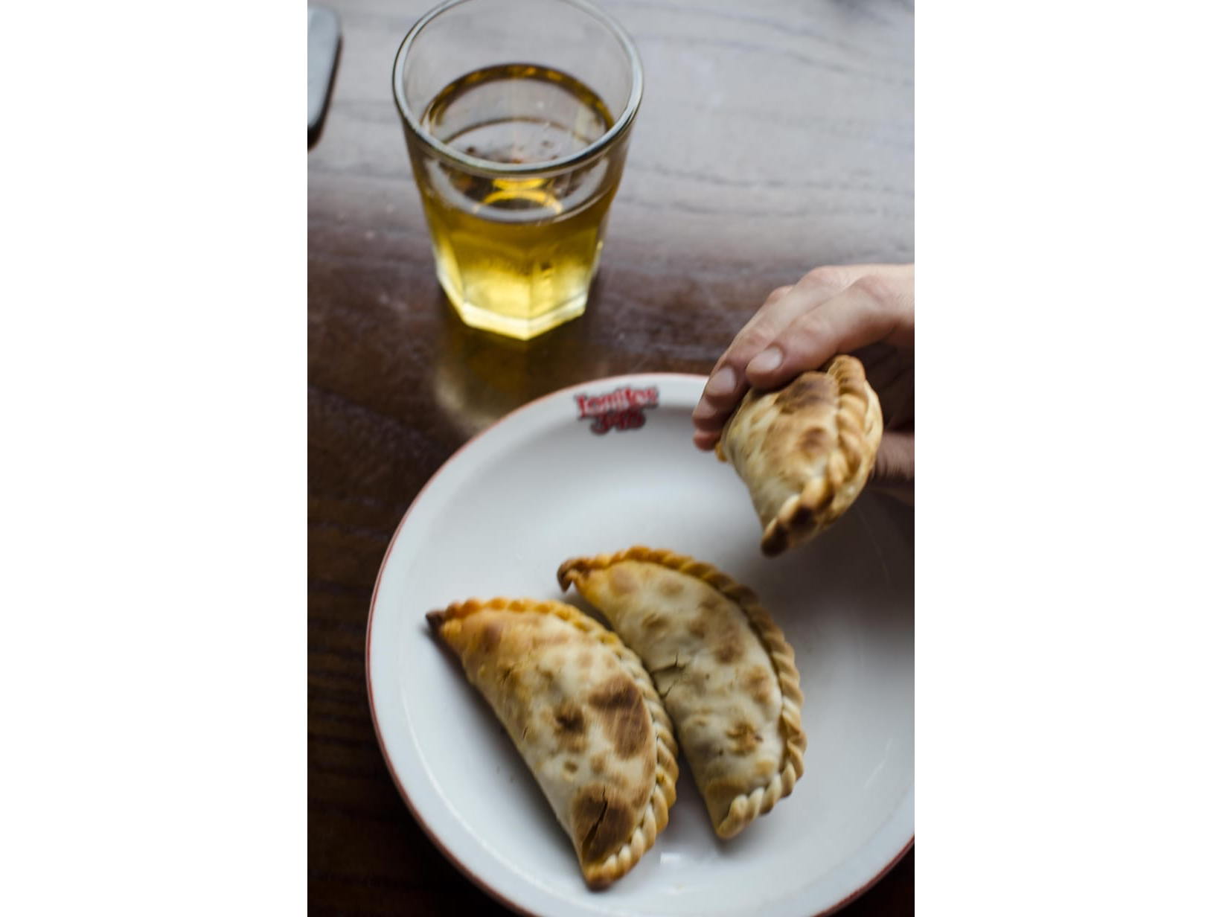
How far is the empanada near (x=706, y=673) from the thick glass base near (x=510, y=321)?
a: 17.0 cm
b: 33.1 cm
a
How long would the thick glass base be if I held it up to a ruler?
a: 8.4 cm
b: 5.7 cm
b
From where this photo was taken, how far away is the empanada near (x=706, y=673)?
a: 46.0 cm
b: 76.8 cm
a
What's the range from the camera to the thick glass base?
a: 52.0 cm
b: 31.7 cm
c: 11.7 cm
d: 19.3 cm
a
